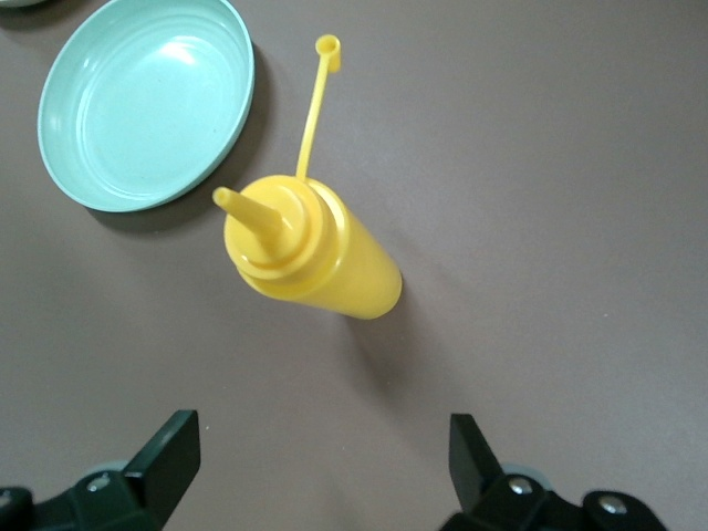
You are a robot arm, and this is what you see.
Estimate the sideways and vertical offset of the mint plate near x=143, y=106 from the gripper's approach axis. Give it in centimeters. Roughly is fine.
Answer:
Go 17 cm left and 17 cm up.
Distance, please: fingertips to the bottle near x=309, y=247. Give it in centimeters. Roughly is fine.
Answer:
It measures 7 cm.
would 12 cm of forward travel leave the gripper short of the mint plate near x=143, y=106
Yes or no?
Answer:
Yes.
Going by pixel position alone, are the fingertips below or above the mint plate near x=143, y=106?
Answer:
In the picture, the fingertips are below the mint plate near x=143, y=106.
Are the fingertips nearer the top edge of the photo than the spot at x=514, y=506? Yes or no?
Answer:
Yes.
